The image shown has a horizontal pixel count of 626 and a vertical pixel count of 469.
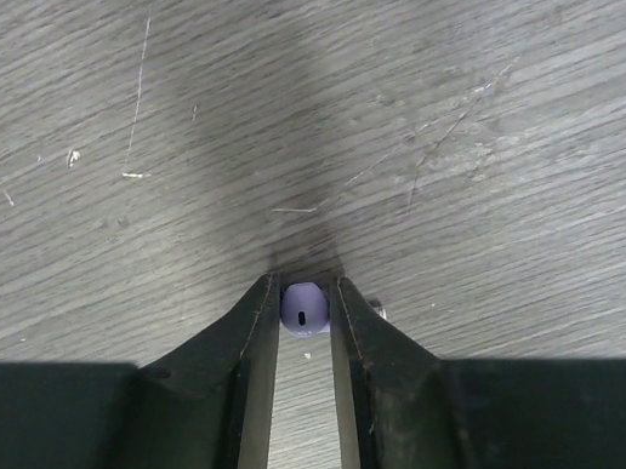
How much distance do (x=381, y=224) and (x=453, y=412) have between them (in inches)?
4.36

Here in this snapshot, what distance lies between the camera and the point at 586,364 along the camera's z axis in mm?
34

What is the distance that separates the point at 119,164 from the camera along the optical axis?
0.448 feet

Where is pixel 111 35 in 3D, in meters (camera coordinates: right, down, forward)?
(-0.053, -0.052, 0.122)

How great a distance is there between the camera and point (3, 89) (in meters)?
0.13

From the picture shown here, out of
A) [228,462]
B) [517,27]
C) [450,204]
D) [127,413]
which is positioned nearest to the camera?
[127,413]

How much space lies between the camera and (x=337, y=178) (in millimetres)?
137

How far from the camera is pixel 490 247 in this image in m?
0.14

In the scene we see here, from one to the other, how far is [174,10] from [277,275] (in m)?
0.08

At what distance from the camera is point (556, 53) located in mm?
122

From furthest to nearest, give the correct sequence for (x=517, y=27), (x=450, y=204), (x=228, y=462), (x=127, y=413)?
(x=450, y=204) → (x=517, y=27) → (x=228, y=462) → (x=127, y=413)

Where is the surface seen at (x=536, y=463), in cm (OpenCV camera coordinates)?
(1.4, 1.4, 3.0)

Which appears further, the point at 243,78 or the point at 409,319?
the point at 409,319

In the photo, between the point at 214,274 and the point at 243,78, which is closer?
the point at 243,78

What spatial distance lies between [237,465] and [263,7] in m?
0.10

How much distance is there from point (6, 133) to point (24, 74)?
0.061 feet

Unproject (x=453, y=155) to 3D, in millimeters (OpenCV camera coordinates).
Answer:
(39, -22, 134)

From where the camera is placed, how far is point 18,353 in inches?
6.51

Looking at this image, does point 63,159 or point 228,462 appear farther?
point 63,159

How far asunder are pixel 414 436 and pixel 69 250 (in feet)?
0.44

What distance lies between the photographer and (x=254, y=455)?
90 mm

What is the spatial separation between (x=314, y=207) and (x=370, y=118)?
0.03 meters

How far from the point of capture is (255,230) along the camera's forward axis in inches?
5.68
